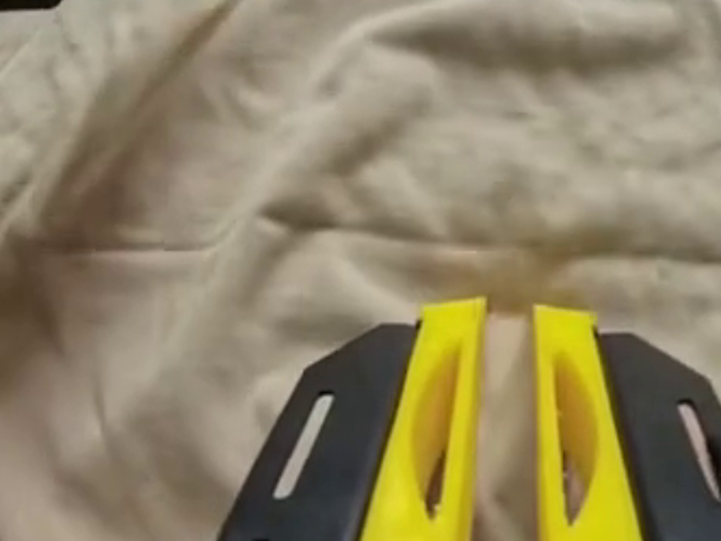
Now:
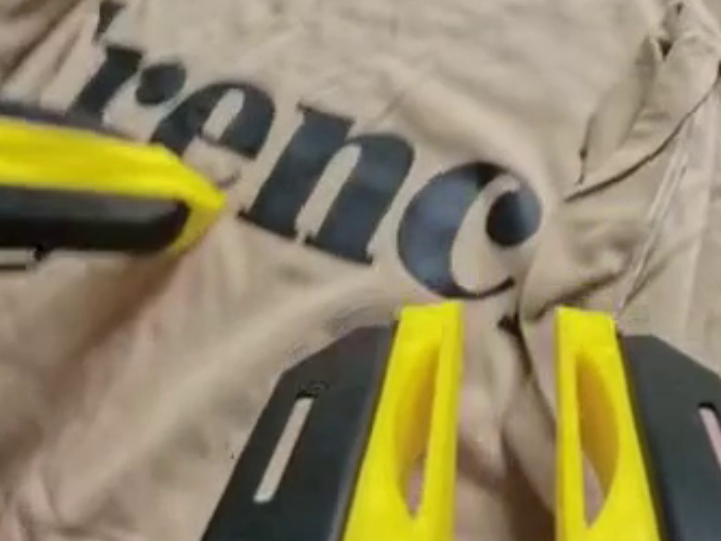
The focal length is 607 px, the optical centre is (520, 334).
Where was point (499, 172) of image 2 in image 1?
out of view
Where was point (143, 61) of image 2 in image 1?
out of view
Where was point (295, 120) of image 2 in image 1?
out of view
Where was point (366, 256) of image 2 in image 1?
out of view
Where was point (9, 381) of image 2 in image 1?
out of view
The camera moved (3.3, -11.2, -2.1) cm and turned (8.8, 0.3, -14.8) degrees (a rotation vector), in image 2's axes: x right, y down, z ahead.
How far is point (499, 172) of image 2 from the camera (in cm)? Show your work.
Match in image 1: out of view, so can't triangulate
Depth ≈ 25.6 cm
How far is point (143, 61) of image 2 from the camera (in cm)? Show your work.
Match in image 1: out of view, so can't triangulate
Depth ≈ 24.7 cm
